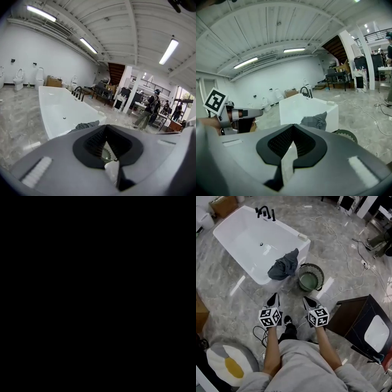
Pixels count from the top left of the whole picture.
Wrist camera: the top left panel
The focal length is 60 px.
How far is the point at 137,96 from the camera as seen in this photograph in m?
2.69

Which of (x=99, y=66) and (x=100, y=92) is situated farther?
(x=99, y=66)

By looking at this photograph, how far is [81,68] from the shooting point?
3.60 metres

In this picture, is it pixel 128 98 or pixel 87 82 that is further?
pixel 87 82

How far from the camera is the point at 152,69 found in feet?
6.31

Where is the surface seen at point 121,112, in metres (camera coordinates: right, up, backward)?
(1.167, -0.746, -2.695)

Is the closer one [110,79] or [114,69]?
[114,69]

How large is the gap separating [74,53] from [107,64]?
233.5 cm

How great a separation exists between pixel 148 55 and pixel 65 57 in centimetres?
393.5

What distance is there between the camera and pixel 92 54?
130.81 inches

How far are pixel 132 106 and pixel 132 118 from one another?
2.500ft

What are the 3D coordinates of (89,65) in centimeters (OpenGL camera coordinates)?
(-70.1, 239.3, -396.2)

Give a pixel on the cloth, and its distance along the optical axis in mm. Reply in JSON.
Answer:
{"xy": [83, 126], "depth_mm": 476}

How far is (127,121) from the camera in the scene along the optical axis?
1998 mm

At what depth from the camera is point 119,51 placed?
197.6 cm

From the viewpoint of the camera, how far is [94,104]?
8.619 ft

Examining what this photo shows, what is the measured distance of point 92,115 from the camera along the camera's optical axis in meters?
0.90

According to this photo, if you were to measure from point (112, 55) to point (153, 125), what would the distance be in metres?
4.38

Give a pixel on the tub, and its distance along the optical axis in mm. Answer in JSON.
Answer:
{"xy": [63, 111], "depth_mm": 1250}
